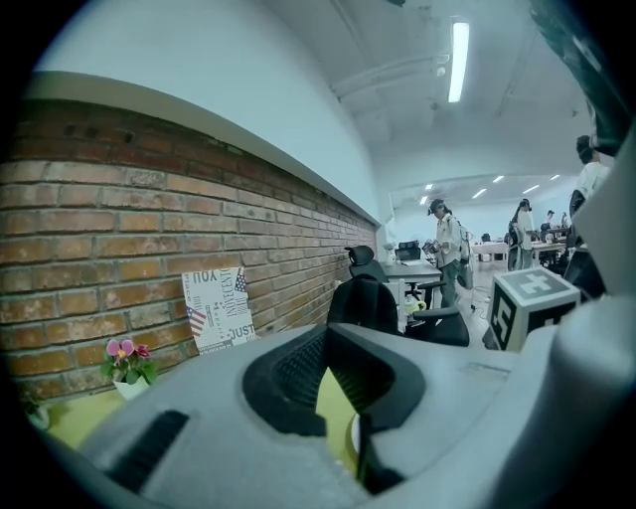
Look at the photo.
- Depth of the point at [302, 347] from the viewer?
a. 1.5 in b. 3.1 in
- b
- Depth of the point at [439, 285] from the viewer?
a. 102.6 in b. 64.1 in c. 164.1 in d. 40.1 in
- d
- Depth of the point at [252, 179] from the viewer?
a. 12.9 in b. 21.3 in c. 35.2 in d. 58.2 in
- b
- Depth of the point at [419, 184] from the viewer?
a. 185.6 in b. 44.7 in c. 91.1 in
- c
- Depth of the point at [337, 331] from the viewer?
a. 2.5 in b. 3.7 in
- b
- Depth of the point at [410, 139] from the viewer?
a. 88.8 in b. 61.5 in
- a
